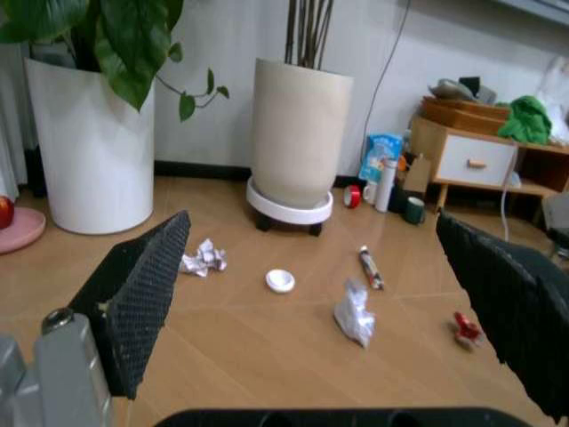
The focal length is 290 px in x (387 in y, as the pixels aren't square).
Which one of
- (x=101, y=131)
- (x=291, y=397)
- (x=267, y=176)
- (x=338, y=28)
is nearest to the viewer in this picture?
(x=291, y=397)

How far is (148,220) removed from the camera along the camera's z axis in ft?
3.748

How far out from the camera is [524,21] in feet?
5.702

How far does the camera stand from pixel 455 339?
897 mm

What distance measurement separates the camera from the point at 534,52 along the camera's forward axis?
5.963ft

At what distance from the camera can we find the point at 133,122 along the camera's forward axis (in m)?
0.977

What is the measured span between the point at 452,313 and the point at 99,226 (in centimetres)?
126.8

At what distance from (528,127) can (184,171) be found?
199.3 cm

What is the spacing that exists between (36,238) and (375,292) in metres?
1.171

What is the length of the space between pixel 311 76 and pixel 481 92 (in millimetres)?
1157

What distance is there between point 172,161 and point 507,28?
208.3cm

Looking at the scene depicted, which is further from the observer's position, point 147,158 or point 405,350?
point 147,158

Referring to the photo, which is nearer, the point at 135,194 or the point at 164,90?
the point at 135,194

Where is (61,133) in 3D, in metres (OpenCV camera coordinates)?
(-0.685, -0.194, 0.895)

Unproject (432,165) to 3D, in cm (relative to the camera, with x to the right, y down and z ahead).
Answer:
(85.4, -21.0, 158.6)

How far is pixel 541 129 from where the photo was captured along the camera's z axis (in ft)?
5.360

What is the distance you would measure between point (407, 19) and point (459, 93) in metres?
0.424

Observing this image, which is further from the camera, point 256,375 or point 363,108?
point 363,108

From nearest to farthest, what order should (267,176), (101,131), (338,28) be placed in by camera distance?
(101,131) → (267,176) → (338,28)

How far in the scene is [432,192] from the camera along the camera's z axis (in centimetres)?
185.3

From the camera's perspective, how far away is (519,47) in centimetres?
178.5

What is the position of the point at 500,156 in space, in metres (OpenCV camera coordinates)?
(1.250, -0.254, 1.596)

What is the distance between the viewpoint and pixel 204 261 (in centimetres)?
94.4
